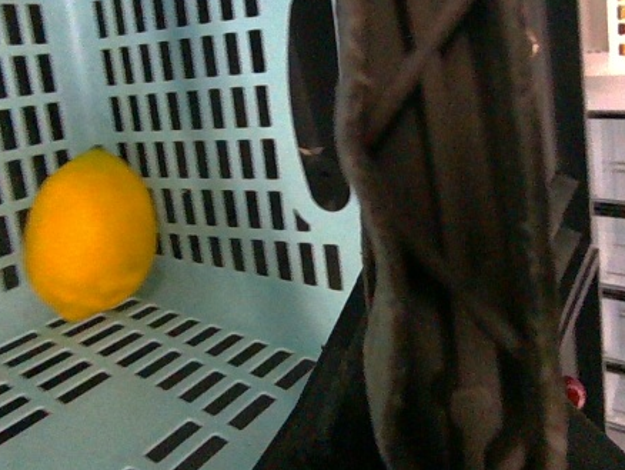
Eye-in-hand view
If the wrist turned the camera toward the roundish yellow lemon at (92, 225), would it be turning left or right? left
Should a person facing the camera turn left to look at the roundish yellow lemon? no
